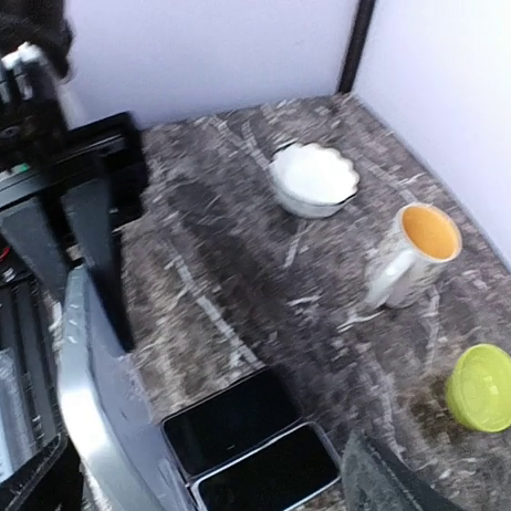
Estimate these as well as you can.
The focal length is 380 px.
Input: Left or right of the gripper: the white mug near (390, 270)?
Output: Right
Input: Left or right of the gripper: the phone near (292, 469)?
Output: Right
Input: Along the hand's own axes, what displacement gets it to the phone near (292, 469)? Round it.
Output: Right by 8 centimeters, down by 26 centimeters, forward by 17 centimeters
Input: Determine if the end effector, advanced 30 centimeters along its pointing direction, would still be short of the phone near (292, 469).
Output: Nope
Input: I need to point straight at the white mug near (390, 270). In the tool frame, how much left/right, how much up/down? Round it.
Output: Right by 20 centimeters, down by 8 centimeters
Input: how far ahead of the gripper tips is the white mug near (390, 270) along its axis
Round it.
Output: 29 centimeters
